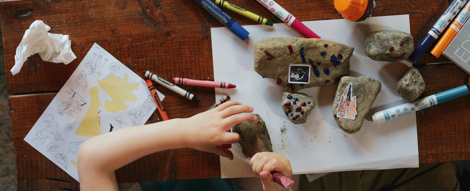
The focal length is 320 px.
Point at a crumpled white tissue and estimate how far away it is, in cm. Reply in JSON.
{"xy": [42, 46], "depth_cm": 44.1}
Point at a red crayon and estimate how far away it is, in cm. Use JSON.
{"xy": [203, 83], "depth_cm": 45.1}
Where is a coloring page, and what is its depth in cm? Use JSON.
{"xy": [91, 108], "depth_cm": 46.9}
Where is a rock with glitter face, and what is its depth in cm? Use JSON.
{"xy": [307, 56], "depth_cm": 43.1}
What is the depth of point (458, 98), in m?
0.447
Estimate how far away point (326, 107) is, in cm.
45.9
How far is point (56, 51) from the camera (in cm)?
45.2
